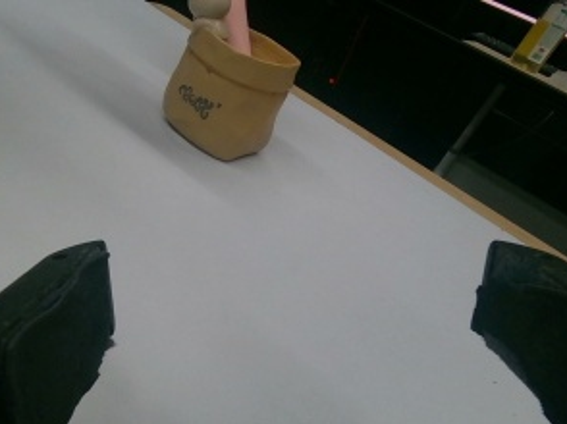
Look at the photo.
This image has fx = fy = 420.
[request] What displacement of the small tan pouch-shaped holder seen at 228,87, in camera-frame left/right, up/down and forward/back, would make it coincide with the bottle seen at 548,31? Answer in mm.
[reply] right 768, then up 423, then forward 803
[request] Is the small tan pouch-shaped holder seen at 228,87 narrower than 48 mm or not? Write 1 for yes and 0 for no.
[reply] 0
